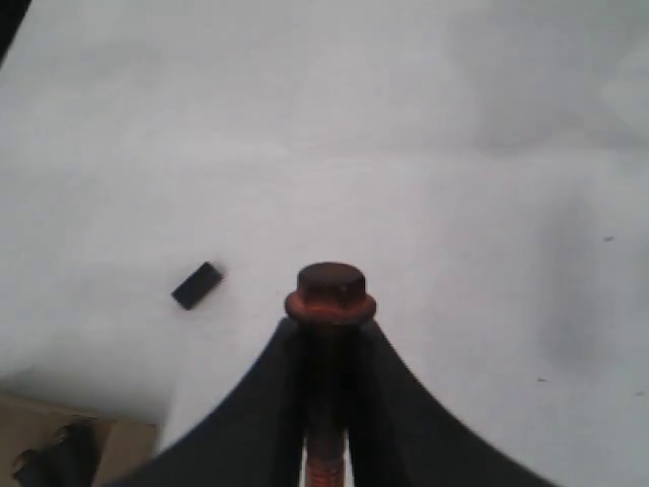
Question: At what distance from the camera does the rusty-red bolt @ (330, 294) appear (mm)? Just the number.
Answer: 99

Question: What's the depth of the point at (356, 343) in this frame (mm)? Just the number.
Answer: 101

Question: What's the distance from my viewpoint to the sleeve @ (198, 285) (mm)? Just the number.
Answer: 322

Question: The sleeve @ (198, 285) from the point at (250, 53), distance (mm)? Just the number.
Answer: 190

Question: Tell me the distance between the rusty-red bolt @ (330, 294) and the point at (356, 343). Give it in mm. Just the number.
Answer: 11

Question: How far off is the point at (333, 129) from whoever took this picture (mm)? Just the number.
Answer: 361

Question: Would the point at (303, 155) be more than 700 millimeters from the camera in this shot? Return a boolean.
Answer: False

